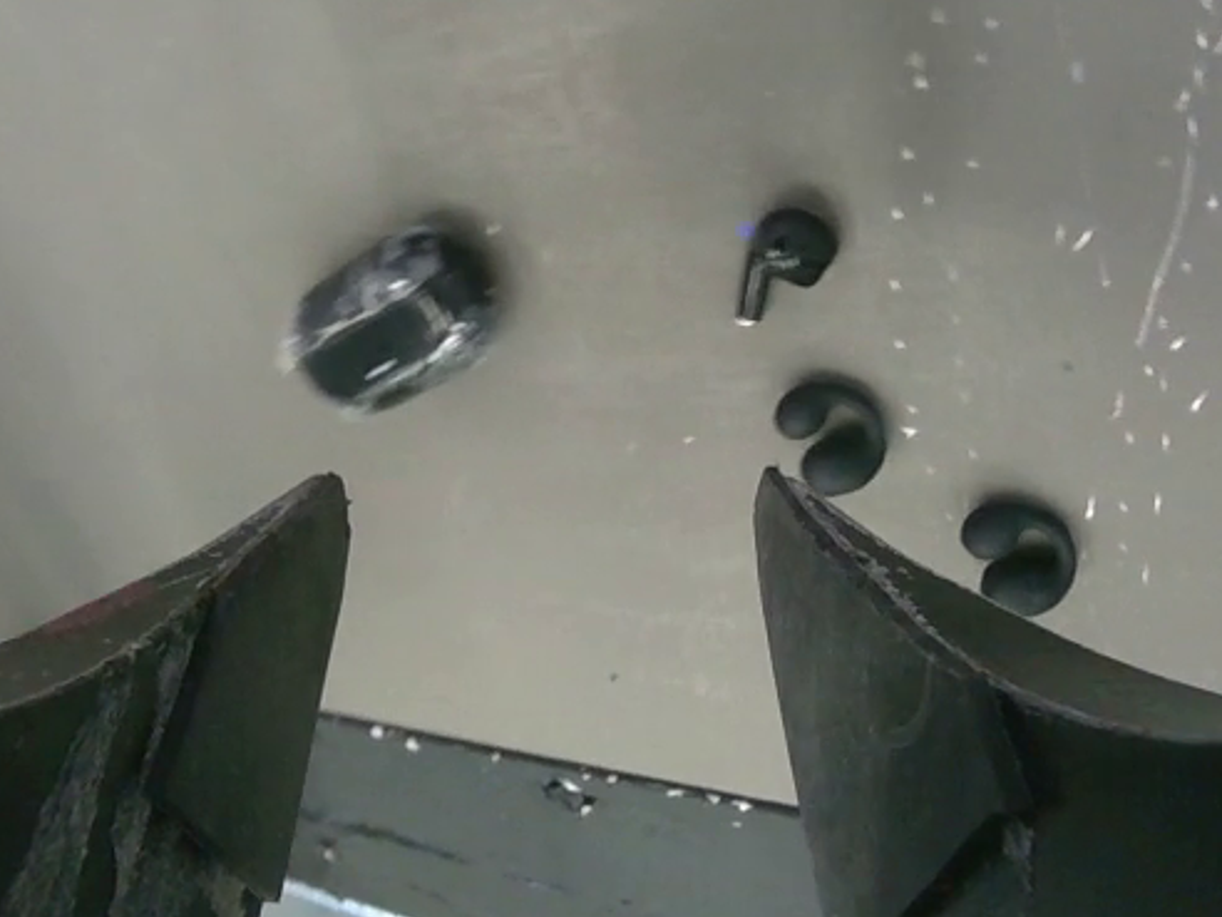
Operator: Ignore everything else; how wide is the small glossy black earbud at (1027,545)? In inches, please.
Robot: 0.8
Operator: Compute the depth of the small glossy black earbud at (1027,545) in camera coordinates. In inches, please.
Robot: 8.5
